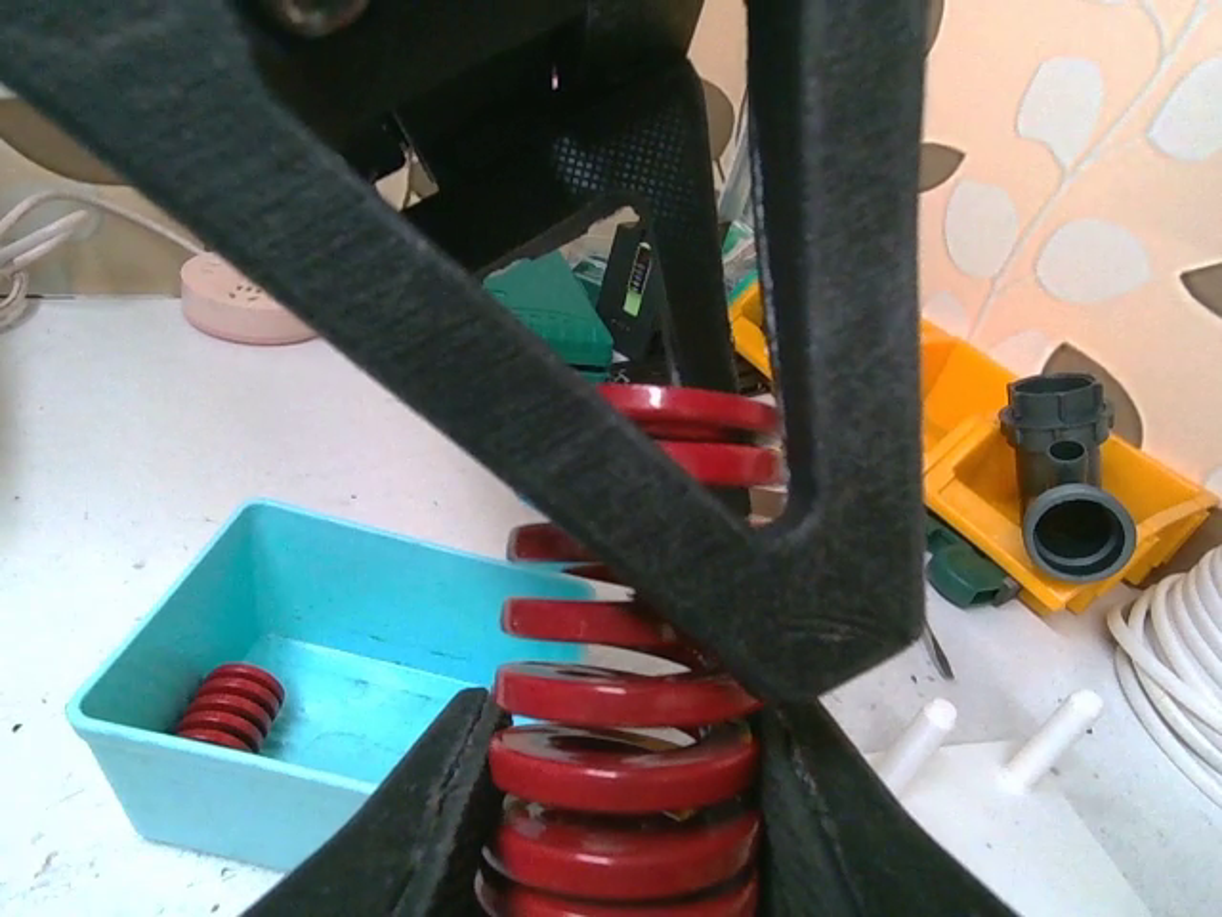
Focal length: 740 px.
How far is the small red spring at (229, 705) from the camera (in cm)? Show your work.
True size ≈ 2.9 cm
Edges: (197, 692), (273, 724)
Size in the image = √((273 - 197)² + (724 - 692)²) = 82 px
Depth = focal length · true size / size in the image = 740 · 2.9 / 82 = 26.2 cm
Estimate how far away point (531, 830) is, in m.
0.074
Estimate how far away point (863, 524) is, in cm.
6.4
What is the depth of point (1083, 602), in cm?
48.2
